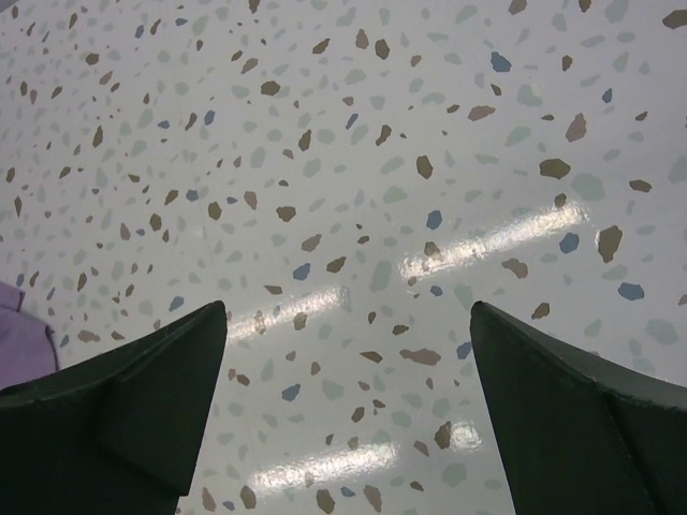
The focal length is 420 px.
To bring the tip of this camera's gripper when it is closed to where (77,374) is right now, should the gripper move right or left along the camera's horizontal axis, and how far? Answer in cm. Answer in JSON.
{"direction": "left", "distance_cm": 5.4}

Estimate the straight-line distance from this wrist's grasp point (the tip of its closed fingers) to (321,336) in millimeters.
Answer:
211

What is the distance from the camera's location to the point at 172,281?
41.1cm

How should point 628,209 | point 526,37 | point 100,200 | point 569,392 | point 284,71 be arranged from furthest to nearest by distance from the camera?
point 100,200
point 284,71
point 526,37
point 628,209
point 569,392

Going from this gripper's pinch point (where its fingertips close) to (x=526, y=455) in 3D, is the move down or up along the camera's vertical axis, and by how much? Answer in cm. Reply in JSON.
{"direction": "down", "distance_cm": 3.0}

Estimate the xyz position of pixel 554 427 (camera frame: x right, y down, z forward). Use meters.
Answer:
(0.044, 0.035, 0.091)

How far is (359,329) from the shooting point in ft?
1.13

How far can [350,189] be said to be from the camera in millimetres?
365

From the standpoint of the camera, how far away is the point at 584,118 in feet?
1.03

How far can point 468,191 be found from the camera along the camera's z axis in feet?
1.09

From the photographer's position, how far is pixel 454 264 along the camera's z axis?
32.8 centimetres

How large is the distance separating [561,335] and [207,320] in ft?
0.85

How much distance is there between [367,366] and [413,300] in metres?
0.06

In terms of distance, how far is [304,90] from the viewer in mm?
393

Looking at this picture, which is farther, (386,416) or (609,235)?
(386,416)

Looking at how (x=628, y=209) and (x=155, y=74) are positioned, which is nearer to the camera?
(x=628, y=209)

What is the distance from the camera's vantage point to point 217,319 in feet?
0.46

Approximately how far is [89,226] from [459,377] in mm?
412

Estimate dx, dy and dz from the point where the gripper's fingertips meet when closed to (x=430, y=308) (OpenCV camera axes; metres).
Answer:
(0.063, 0.017, 0.180)

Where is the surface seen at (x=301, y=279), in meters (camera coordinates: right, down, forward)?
(-0.044, 0.013, 0.367)

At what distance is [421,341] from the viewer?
1.078 ft

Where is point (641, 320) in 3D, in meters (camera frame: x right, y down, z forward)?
(0.197, 0.038, 0.284)

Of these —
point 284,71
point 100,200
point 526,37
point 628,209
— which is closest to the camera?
point 628,209

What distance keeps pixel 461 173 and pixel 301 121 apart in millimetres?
156

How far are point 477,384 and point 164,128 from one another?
0.39 meters

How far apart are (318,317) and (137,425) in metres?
0.27

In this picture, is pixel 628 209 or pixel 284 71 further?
pixel 284 71
